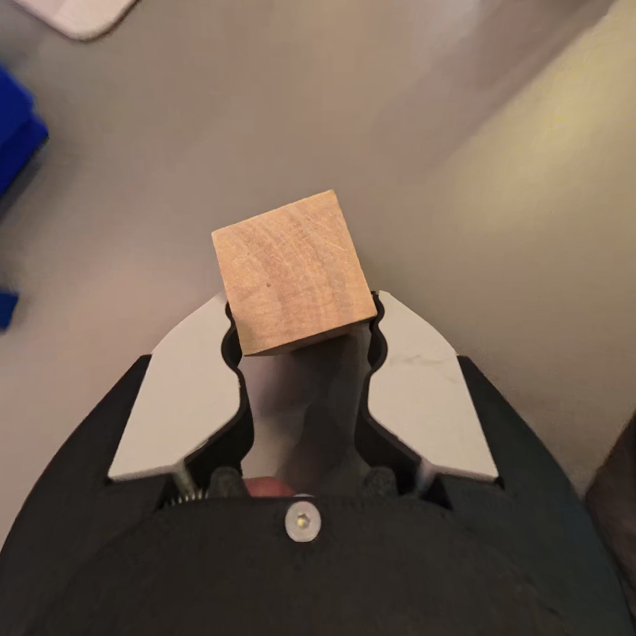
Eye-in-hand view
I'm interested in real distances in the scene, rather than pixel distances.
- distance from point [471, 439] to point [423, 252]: 118 mm
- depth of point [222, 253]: 109 mm
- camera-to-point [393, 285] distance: 163 mm
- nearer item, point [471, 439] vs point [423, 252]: point [471, 439]
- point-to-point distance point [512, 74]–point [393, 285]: 144 mm
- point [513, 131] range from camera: 170 mm
